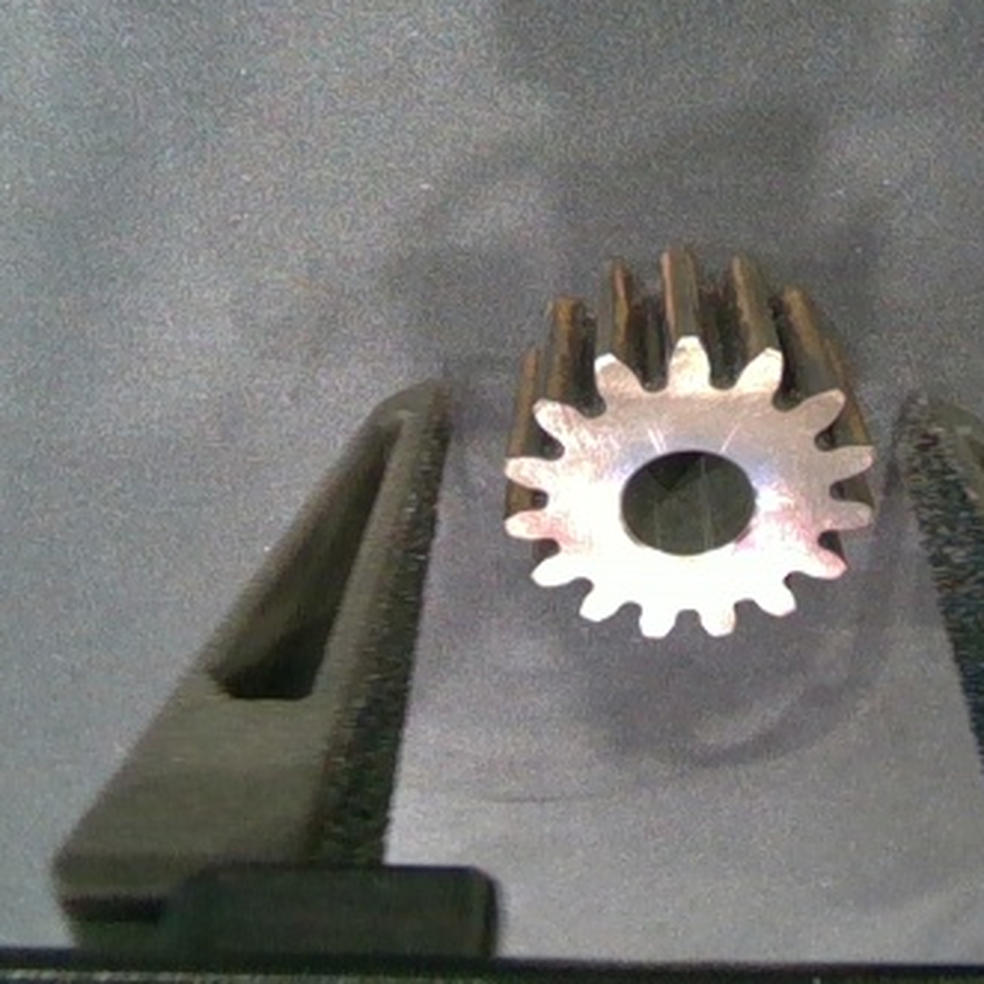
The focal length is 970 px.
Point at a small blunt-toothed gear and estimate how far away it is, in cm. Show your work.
Location: (691, 444)
Edges: (509, 444), (869, 444)
Size in pixels = 869 - 509 = 360 px
Physical size ≈ 3.8 cm
Distance = focal length · physical size / size in pixels = 970 · 3.8 / 360 = 10.2 cm
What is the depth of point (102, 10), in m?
0.102
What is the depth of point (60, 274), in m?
0.119
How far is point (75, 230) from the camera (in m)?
0.116
